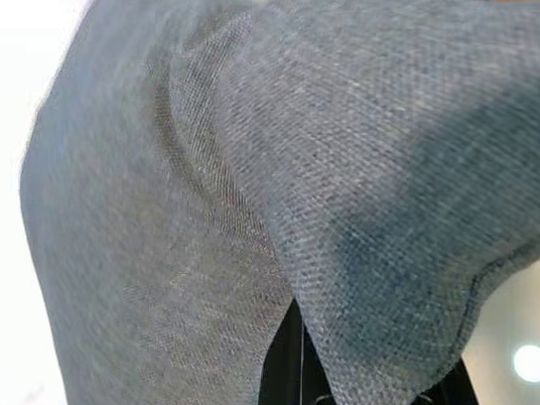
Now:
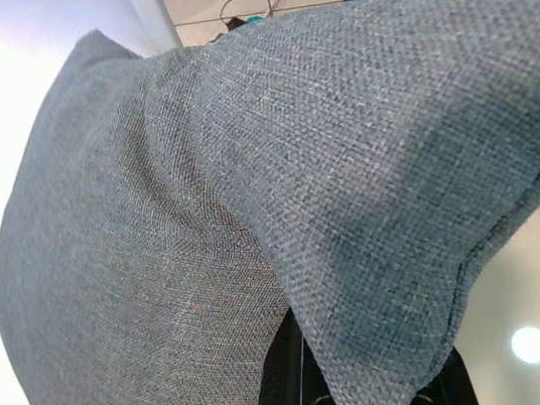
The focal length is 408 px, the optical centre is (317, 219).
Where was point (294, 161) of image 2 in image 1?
moved
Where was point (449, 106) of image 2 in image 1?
moved
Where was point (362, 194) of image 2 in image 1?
moved
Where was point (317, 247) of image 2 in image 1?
moved
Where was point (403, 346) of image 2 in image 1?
moved
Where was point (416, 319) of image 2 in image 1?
moved
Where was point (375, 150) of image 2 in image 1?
moved
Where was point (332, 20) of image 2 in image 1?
moved
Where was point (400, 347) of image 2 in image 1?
moved
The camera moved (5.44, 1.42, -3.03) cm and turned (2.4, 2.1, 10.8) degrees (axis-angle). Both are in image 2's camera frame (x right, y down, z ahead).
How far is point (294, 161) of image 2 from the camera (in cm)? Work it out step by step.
In image 1: it moved, so can't triangulate
Estimated depth: about 6.8 cm
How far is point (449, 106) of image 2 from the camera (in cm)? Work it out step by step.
In image 1: it moved, so can't triangulate
Estimated depth: about 5.9 cm
